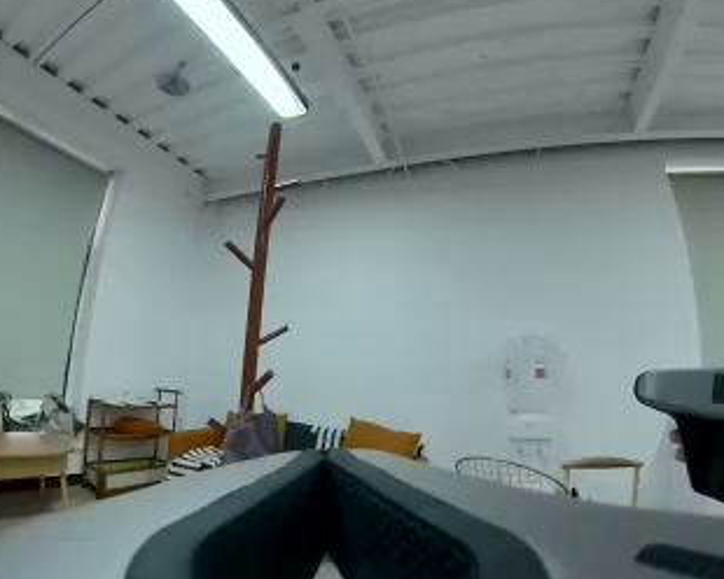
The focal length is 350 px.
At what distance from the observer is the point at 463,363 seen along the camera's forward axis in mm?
2287

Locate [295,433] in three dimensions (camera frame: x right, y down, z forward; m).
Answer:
(-0.483, 1.083, 2.500)

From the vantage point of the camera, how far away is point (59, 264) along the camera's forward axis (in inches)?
82.63

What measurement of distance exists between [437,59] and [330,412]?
8.094ft

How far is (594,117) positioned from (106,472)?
4.289 metres

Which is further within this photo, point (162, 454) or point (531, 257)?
point (162, 454)

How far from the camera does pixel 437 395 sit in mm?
2290

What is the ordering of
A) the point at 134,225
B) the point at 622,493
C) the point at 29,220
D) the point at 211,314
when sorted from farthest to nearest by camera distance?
the point at 211,314 > the point at 134,225 > the point at 29,220 > the point at 622,493

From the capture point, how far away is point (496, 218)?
244.9 cm

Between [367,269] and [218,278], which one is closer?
[367,269]

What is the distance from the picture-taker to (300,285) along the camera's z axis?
2.841 meters

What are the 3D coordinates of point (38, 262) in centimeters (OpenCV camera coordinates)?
(-233.2, -18.8, 194.0)

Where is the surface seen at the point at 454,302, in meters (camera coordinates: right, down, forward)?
(0.635, 0.089, 2.407)

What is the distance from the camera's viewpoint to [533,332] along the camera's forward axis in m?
2.184

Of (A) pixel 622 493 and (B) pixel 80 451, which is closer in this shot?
(A) pixel 622 493

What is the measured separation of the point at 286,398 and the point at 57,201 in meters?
2.372

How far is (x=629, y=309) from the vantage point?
2012mm

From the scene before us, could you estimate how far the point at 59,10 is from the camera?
1.250 metres

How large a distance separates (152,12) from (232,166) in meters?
1.695

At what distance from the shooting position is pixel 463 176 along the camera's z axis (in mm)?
2609

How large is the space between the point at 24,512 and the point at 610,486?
10.322 feet

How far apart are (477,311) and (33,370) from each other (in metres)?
3.168

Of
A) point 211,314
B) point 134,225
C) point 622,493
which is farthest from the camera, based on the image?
point 211,314
